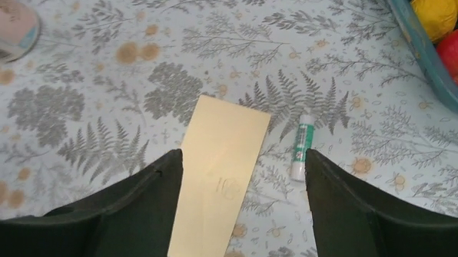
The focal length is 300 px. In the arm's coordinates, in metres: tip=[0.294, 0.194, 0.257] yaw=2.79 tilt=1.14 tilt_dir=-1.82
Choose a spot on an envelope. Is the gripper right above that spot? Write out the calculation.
Envelope: pixel (226, 132)
Spot straight below the gripper: (288, 181)
Offset right in the image ≈ -0.083 m
Offset up in the image ≈ 0.066 m
Image right, in the arm's axes = (cos(yaw), sin(yaw)) = (cos(2.79), sin(2.79)) = (-0.939, 0.344)
Image up, in the arm's axes = (-sin(yaw), cos(yaw)) = (-0.344, -0.939)
Move = offset right × image right + offset up × image up = -0.083 × (-0.939, 0.344) + 0.066 × (-0.344, -0.939) = (0.055, -0.091) m
Target = tip + move = (0.294, 0.194) + (0.055, -0.091) = (0.349, 0.103) m
Length of the move = √(0.055² + (-0.091)²) = 0.106 m
Lined up (within 0.02 m)? 0.106 ≥ 0.02, so no
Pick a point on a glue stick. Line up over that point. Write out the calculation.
Glue stick: pixel (306, 121)
Spot straight below the gripper: (288, 181)
Offset right in the image ≈ 0.026 m
Offset up in the image ≈ 0.071 m
Image right, in the arm's axes = (cos(yaw), sin(yaw)) = (cos(2.79), sin(2.79)) = (-0.939, 0.344)
Image up, in the arm's axes = (-sin(yaw), cos(yaw)) = (-0.344, -0.939)
Move = offset right × image right + offset up × image up = 0.026 × (-0.939, 0.344) + 0.071 × (-0.344, -0.939) = (-0.049, -0.058) m
Target = tip + move = (0.294, 0.194) + (-0.049, -0.058) = (0.245, 0.136) m
Length of the move = √((-0.049)² + (-0.058)²) = 0.076 m
Lined up before moving (within 0.02 m)? 0.076 ≥ 0.02, so no
